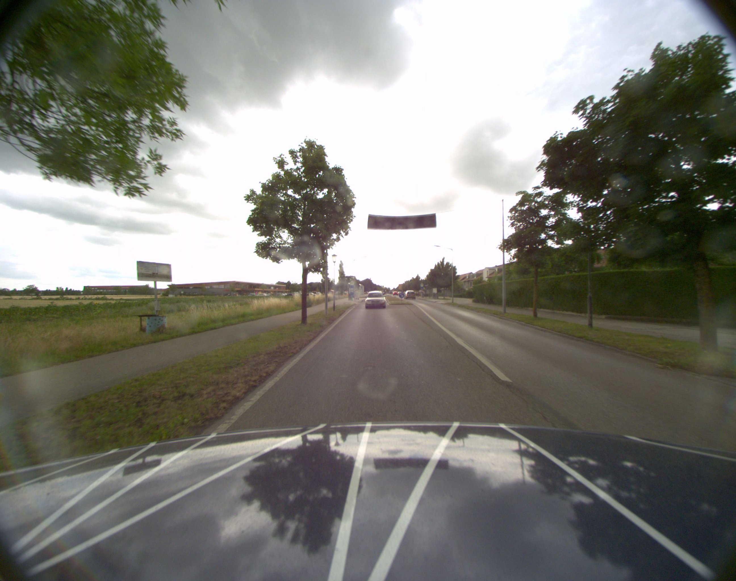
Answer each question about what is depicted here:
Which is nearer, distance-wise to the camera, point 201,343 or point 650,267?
point 650,267

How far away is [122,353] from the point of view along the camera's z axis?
7446 mm

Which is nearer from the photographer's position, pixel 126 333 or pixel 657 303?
pixel 126 333

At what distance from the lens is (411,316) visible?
51.3 feet

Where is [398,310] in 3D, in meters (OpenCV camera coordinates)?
(2.21, 1.31, 19.83)

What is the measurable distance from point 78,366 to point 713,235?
564 inches

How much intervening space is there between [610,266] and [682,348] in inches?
99.4

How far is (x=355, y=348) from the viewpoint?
291 inches

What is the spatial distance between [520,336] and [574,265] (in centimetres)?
2570

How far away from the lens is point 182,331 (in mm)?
10285

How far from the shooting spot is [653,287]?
10.8m

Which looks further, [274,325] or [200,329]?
[274,325]

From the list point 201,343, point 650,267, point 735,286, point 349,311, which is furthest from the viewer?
point 349,311

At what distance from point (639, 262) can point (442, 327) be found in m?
6.25

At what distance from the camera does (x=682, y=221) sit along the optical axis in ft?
16.8

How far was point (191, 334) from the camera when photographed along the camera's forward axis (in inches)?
399

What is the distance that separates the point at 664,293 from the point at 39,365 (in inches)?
799

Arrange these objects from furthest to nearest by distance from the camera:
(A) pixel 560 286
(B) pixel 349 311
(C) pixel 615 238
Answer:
(B) pixel 349 311
(A) pixel 560 286
(C) pixel 615 238

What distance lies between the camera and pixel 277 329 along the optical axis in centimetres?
1153

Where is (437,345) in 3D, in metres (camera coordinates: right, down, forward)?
(1.98, 1.51, 7.49)

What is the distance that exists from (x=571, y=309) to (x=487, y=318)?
14.0 ft

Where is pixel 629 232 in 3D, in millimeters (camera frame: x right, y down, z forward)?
(5981, -1407, 5940)

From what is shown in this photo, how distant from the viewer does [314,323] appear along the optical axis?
12.4 m
